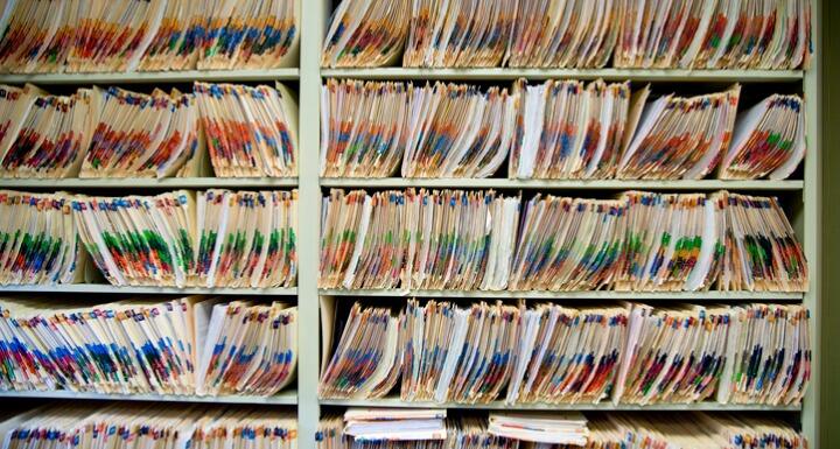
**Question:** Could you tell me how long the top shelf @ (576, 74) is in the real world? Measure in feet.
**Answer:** 3.9

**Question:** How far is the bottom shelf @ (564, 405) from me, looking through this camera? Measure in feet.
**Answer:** 4.2

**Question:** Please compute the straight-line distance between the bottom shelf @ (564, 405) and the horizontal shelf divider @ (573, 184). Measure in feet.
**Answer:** 1.8

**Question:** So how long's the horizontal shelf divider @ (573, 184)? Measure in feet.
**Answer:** 3.9

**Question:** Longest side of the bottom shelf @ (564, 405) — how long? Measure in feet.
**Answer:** 3.9

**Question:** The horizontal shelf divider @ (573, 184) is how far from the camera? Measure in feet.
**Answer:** 4.2

